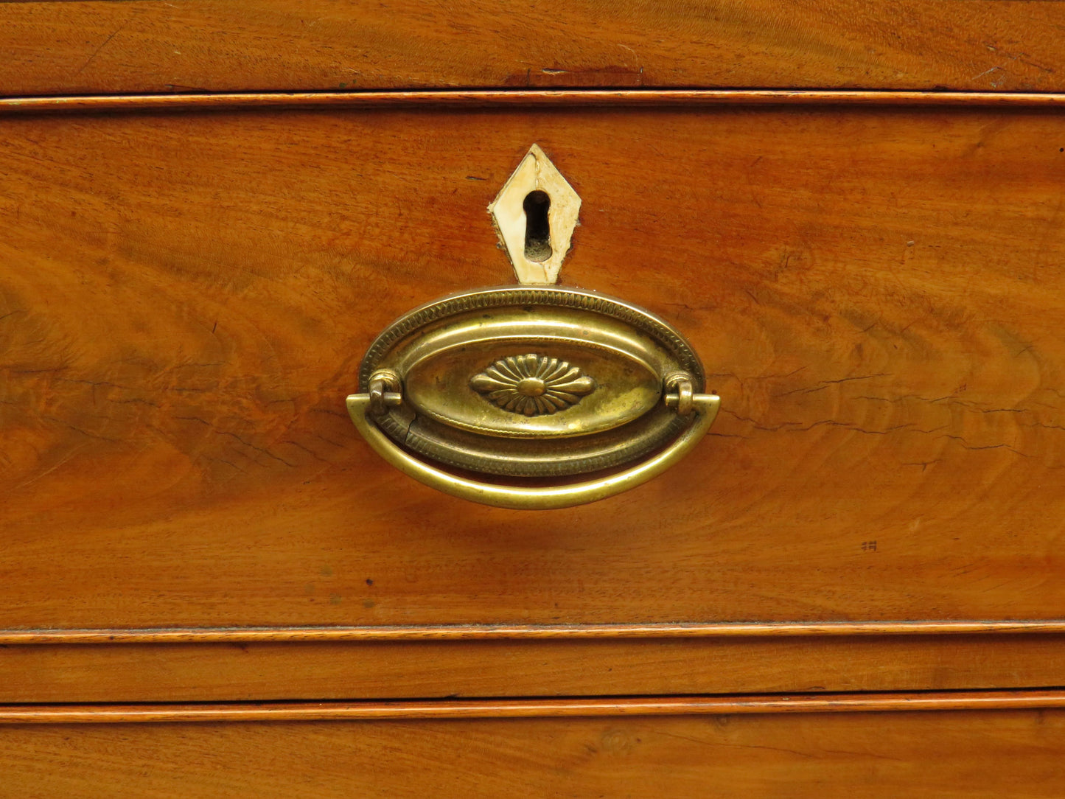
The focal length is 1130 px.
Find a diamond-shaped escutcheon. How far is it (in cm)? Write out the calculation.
Location: (536, 217)
Edges: (533, 144), (537, 282)
Apparent span = √((537 − 533)² + (282 − 144)²) = 138 px
Physical span ≈ 3.5 cm
Distance from the camera = focal length × physical span / apparent span = 1130 × 3.5 / 138 = 28.7 cm
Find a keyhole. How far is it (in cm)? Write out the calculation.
Location: (537, 226)
Edges: (537, 189), (538, 262)
Apparent span = √((538 − 537)² + (262 − 189)²) = 73 px
Physical span ≈ 1.8 cm
Distance from the camera = focal length × physical span / apparent span = 1130 × 1.8 / 73 = 27.9 cm
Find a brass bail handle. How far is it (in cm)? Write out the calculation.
Location: (529, 494)
Edges: (363, 437), (689, 449)
Apparent span = √((689 − 363)² + (449 − 437)²) = 326 px
Physical span ≈ 8.2 cm
Distance from the camera = focal length × physical span / apparent span = 1130 × 8.2 / 326 = 28.4 cm
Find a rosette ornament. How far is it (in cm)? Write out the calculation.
Location: (533, 385)
Edges: (469, 382), (595, 385)
Apparent span = √((595 − 469)² + (385 − 382)²) = 126 px
Physical span ≈ 3.1 cm
Distance from the camera = focal length × physical span / apparent span = 1130 × 3.1 / 126 = 27.8 cm
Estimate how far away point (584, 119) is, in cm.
28.1
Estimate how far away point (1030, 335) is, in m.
0.292
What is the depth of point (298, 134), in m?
0.280
